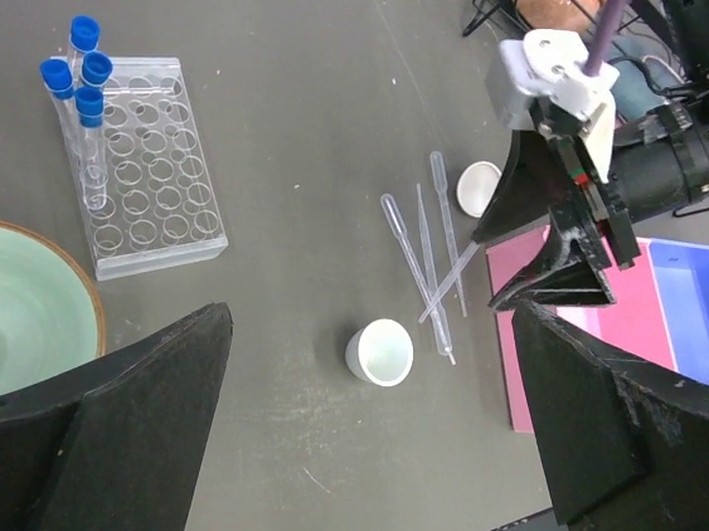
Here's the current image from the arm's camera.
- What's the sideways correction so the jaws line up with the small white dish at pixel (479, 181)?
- 104 millimetres to the right
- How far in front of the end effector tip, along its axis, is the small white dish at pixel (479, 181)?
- roughly 274 millimetres
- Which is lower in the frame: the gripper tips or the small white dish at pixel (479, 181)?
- the gripper tips
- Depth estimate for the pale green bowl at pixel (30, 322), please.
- roughly 258 millimetres
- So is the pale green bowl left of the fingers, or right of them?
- left
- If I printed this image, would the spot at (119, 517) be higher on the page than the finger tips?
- no
